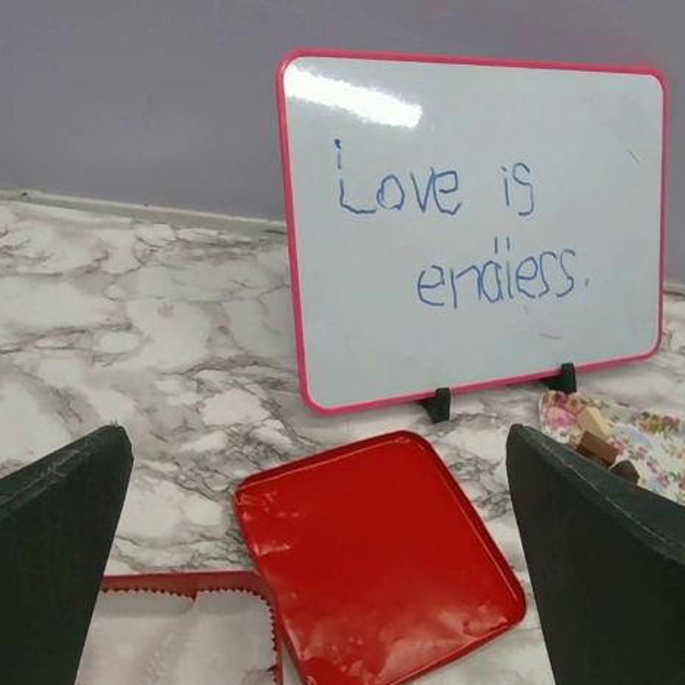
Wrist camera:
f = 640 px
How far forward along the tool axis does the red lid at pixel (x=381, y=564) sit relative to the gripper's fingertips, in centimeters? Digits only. 11
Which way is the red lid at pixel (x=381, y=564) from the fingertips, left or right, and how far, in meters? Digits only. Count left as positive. -0.03
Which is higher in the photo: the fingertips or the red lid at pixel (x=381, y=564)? the fingertips
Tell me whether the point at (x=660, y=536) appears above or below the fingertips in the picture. below
